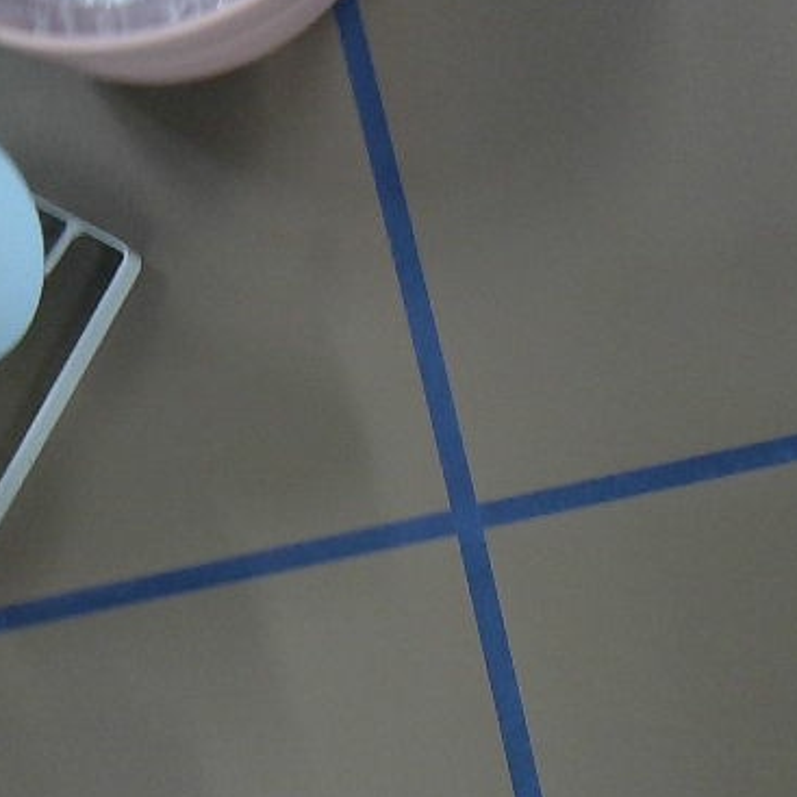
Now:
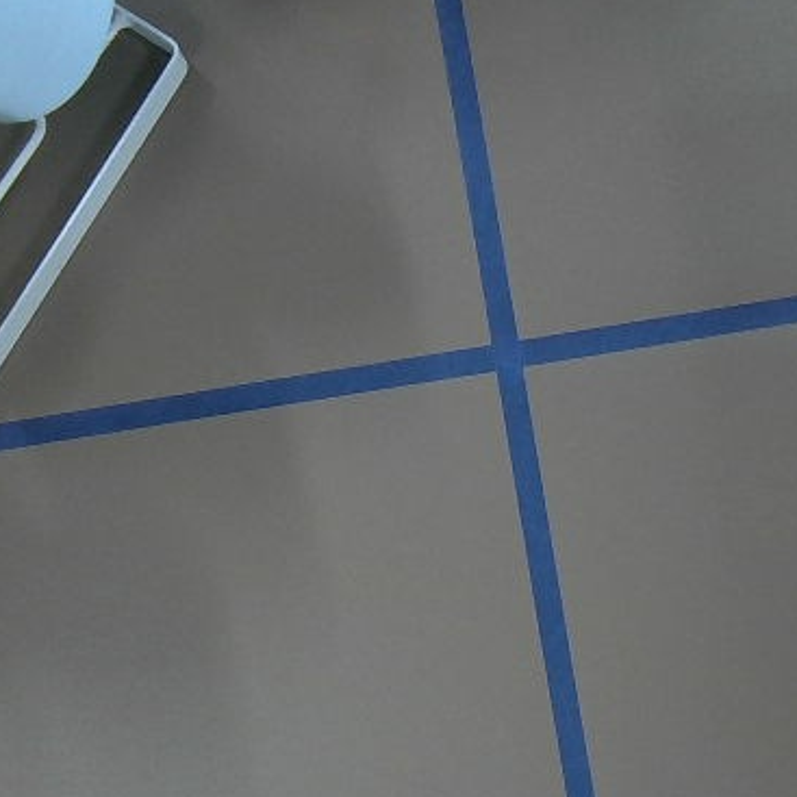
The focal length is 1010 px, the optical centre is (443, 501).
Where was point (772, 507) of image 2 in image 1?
[732, 653]
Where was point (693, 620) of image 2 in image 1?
[661, 768]
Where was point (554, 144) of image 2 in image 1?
[500, 311]
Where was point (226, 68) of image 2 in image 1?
[181, 256]
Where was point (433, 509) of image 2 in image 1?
[401, 672]
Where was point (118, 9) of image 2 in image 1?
[73, 212]
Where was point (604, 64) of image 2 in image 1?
[545, 229]
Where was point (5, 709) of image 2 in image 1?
out of view
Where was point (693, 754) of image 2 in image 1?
out of view
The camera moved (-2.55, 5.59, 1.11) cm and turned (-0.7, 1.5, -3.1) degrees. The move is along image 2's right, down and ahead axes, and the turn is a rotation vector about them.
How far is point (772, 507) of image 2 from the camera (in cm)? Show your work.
Same point in image 1: (732, 653)
Lens distortion: small
Without the rotation = (732, 653) rotated by (0.7, -1.5, 3.1) degrees = (695, 654)
Disparity in y = 654 - 507 = 147 px
Pixels from centre = 654 - 501 = 153 px
Depth = (focal length * move down - pixels from centre * move ahead) / disparity = (1010 * 5.59 - 153 * 1.11) / 147 = (5645.9 - 169.83) / 147 = 5476.07 / 147 = 37.3 cm
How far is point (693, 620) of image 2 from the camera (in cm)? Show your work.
Same point in image 1: (661, 768)
Lens distortion: small
Without the rotation = (661, 768) rotated by (0.7, -1.5, 3.1) degrees = (619, 764)
Disparity in y = 764 - 620 = 144 px
Pixels from centre = 764 - 501 = 263 px
Depth = (focal length * move down - pixels from centre * move ahead) / disparity = (1010 * 5.59 - 263 * 1.11) / 144 = (5645.9 - 291.93) / 144 = 5353.97 / 144 = 37.2 cm
